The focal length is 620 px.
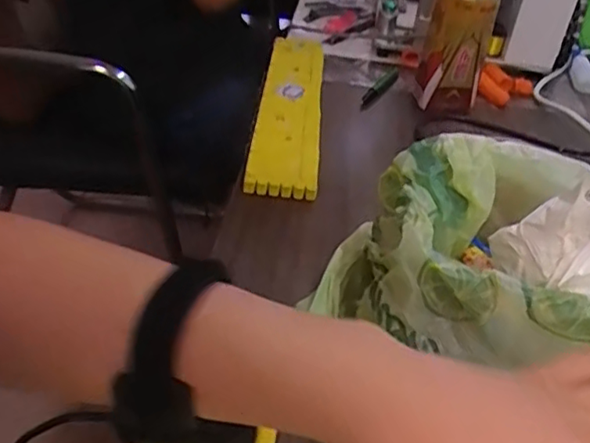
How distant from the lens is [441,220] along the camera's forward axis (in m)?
0.396

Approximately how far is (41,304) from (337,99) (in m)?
0.498

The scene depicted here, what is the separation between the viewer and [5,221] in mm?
287

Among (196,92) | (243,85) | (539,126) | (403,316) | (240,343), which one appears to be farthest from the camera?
(243,85)

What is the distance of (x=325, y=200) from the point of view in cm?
57.5

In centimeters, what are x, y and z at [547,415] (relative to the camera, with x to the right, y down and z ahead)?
(10.6, 8.2, 25.9)

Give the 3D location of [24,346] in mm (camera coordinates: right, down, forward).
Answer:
(-137, 63, 313)

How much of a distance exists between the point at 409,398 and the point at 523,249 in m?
0.160

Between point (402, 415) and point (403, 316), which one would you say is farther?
point (403, 316)

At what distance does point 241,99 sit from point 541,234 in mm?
755

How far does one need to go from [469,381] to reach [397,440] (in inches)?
1.61

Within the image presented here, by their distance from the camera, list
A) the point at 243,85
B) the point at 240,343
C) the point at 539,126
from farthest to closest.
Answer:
the point at 243,85 → the point at 539,126 → the point at 240,343

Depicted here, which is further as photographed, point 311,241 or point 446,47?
point 446,47

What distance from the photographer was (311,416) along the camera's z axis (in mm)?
256

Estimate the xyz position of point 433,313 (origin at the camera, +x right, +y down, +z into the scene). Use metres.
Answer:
(0.081, 0.054, 0.359)

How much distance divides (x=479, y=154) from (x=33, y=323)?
0.958 ft

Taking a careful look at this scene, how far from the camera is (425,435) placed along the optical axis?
25.2 cm

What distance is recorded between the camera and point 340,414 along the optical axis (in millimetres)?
255

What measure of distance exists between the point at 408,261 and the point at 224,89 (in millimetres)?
707

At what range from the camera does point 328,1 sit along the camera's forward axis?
1021mm

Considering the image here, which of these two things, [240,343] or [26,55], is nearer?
[240,343]

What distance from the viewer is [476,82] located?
2.319 feet

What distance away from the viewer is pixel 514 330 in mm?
354
